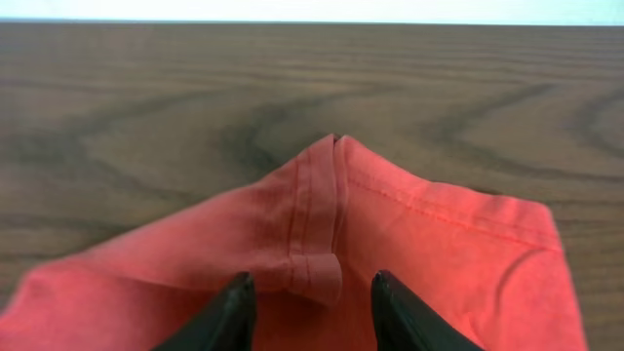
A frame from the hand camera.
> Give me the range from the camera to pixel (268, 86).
18.6 centimetres
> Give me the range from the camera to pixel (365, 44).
21.6 centimetres
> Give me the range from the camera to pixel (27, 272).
12.1 centimetres
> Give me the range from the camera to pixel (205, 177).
15.0 centimetres
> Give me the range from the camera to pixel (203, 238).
12.0 centimetres
